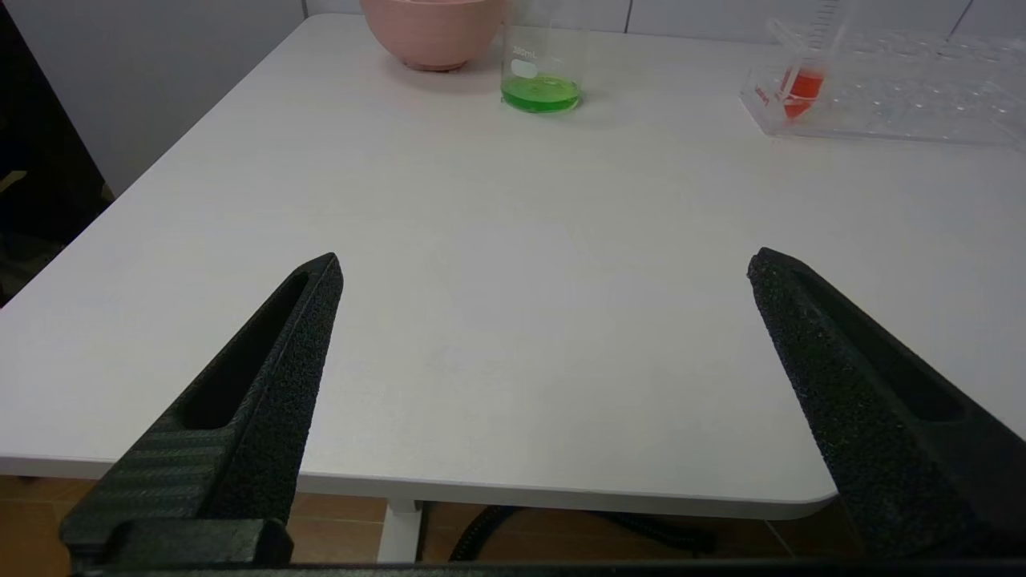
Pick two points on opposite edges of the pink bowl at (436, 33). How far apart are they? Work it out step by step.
Actual size ≈ 11.5 cm
Edge pixels: (374, 35), (494, 35)
Size in pixels = 494 - 374 = 120 px
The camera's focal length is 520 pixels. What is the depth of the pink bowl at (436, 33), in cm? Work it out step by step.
Depth = focal length · actual size / size in pixels = 520 · 11.5 / 120 = 49.8 cm
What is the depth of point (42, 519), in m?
0.928
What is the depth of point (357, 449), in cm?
22.1
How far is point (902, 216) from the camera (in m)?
0.376
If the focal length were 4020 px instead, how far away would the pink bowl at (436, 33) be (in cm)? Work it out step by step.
Depth = focal length · actual size / size in pixels = 4020 · 11.5 / 120 = 385.2 cm
